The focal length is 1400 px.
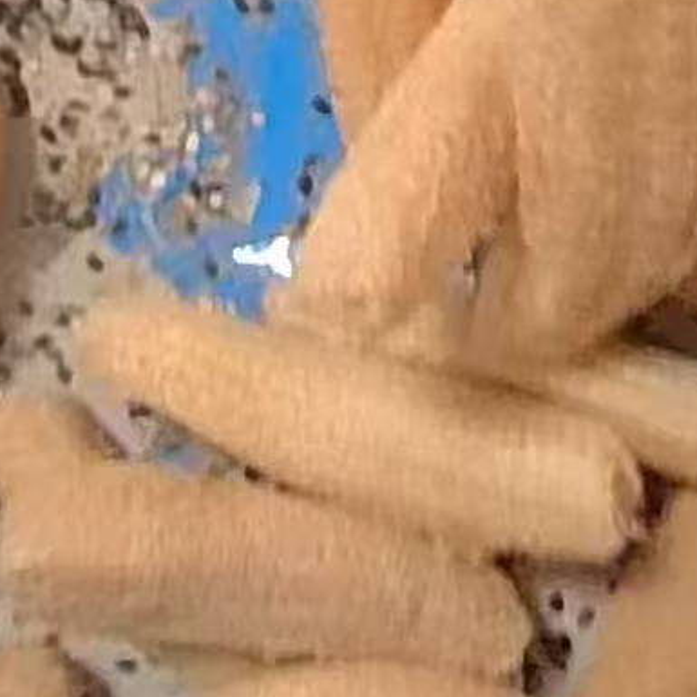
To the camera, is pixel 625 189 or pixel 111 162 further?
pixel 111 162

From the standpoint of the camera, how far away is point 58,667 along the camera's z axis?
0.73m

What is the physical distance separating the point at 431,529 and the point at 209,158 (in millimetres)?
222

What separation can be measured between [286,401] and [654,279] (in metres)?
0.17

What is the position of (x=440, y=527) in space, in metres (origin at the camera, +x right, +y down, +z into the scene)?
(0.040, 0.077, 0.623)

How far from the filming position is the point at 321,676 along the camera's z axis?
64.7cm

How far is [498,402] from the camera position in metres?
0.62

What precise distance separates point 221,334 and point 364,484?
0.309ft

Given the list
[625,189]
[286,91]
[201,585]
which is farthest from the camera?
[286,91]

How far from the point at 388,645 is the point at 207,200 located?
236 mm

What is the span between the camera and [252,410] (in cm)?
63.6

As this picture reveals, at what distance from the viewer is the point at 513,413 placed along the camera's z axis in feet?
2.02

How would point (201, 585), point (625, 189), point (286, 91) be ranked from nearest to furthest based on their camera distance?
point (625, 189)
point (201, 585)
point (286, 91)

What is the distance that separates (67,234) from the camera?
2.376ft

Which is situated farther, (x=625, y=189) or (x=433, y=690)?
(x=433, y=690)

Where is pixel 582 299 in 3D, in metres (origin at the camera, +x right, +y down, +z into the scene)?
(0.095, -0.020, 0.572)

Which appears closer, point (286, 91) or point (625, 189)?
point (625, 189)

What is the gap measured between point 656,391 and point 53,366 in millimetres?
308

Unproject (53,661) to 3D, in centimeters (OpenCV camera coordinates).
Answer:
(-14.9, 15.7, 72.4)

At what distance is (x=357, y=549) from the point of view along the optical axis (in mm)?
633

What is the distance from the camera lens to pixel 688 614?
668 millimetres

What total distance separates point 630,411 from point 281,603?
0.17 metres

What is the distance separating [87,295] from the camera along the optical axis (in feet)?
2.39
